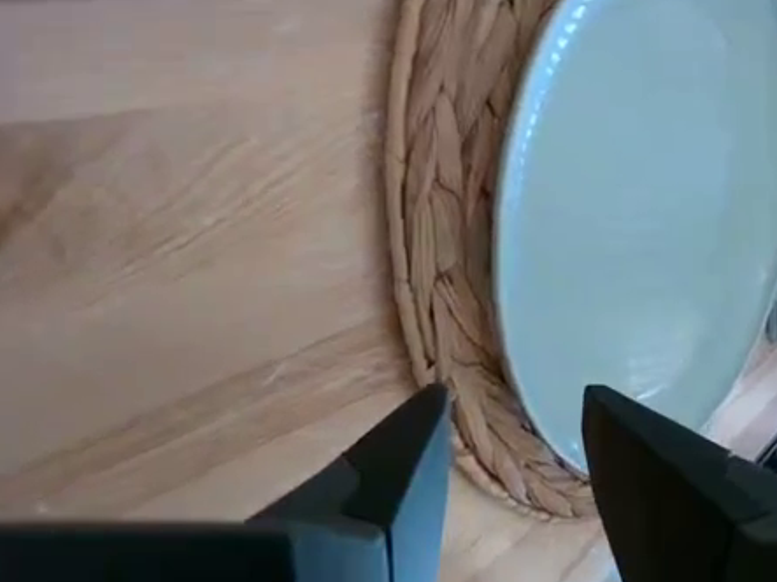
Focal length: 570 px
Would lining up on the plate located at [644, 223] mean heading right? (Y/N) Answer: Y
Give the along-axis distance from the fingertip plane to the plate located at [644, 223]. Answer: ~19.0cm
